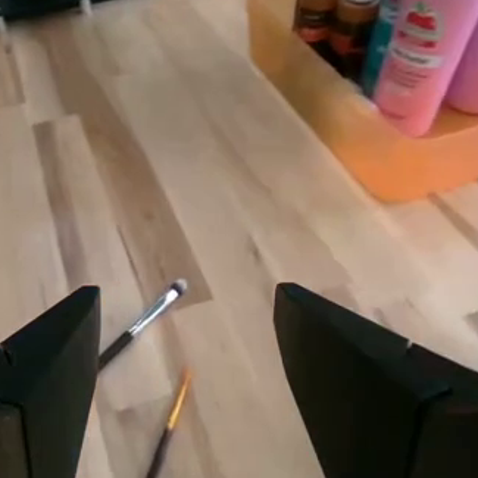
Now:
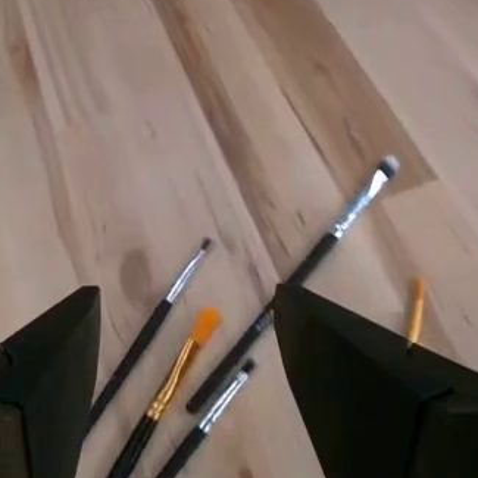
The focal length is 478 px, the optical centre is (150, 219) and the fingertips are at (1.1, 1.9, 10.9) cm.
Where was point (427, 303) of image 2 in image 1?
[189, 389]
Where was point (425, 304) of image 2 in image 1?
[188, 390]
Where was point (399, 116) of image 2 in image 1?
[195, 254]
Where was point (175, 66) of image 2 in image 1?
[44, 202]
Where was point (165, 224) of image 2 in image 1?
[7, 317]
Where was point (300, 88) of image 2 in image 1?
[131, 229]
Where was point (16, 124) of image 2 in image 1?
out of view
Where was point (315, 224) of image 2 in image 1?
[119, 325]
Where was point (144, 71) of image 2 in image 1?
[20, 202]
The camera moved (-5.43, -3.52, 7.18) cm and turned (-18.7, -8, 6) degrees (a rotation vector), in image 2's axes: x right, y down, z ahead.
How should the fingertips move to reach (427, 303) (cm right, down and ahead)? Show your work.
Same point in image 1: (189, 389)
Lens distortion: small
Corrected for the turn = (189, 389) rotated by (18.7, 8, -6) degrees = (263, 220)
Parallax in x = 263 - 427 = -164 px
Pixels from centre = 263 - 150 = 113 px
Depth = (focal length * move right - pixels from centre * move ahead) / parallax = (478 * (-5.43) - 113 * 7.18) / (-164) = (-2595.54 - 811.34) / (-164) = -3406.88 / (-164) = 20.8 cm
Right of the camera = (x - centre x) * depth / focal length = (427 - 150) * 20.8 / 478 = 12.1 cm
Down from the camera = (y - centre y) * depth / focal length = (303 - 219) * 20.8 / 478 = 3.7 cm
From the fingertips = (right, down, depth) - fingertips = (12.1, 3.7, 20.8) - (1.1, 1.9, 10.9) = (11.0, 1.8, 9.9) cm
Between the fingers? no
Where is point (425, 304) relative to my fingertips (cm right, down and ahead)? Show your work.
Same point in image 1: (188, 390)
Lens distortion: small
Corrected for the turn = (188, 390) rotated by (18.7, 8, -6) degrees = (262, 221)
Parallax in x = 262 - 425 = -163 px
Pixels from centre = 262 - 150 = 112 px
Depth = (focal length * move right - pixels from centre * move ahead) / parallax = (478 * (-5.43) - 112 * 7.18) / (-163) = (-2595.54 - 804.16) / (-163) = -3399.7 / (-163) = 20.9 cm
Right of the camera = (x - centre x) * depth / focal length = (425 - 150) * 20.9 / 478 = 12.0 cm
Down from the camera = (y - centre y) * depth / focal length = (304 - 219) * 20.9 / 478 = 3.7 cm
From the fingertips = (right, down, depth) - fingertips = (12.0, 3.7, 20.9) - (1.1, 1.9, 10.9) = (10.9, 1.8, 10.0) cm
Between the fingers? no
